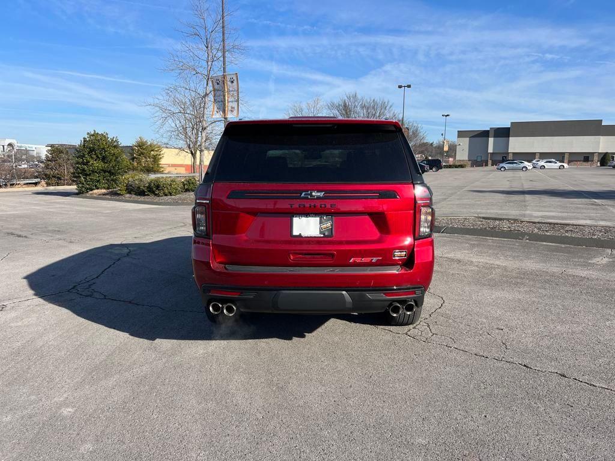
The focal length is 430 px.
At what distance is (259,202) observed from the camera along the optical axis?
3176mm

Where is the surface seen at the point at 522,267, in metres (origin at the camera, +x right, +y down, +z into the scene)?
(3.12, 0.54, 6.22)

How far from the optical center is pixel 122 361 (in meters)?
3.45

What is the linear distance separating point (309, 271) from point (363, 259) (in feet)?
1.35

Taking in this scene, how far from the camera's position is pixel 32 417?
2.71 m

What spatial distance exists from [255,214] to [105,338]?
6.38ft

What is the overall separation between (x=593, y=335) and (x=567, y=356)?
0.62 meters

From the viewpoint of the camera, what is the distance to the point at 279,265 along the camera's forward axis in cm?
321

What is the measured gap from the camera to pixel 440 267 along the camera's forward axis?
6.21m

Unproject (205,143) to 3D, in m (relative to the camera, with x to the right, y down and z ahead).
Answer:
(-5.69, -4.82, 23.75)

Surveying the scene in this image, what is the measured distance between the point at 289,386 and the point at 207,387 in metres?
0.58

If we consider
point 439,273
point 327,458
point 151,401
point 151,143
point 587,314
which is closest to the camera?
point 327,458

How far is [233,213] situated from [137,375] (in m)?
1.41

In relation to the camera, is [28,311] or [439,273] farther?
[439,273]

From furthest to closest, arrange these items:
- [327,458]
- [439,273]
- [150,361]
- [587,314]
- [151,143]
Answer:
[151,143] > [439,273] > [587,314] > [150,361] > [327,458]

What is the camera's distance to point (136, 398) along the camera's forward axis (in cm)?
290

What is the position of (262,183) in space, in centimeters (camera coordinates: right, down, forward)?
(-34, -35, 321)

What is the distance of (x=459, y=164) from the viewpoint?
7338cm

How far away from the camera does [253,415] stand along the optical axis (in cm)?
271

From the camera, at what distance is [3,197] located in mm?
20734

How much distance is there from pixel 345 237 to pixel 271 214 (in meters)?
0.58

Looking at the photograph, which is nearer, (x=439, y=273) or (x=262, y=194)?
(x=262, y=194)

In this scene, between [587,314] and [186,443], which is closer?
[186,443]
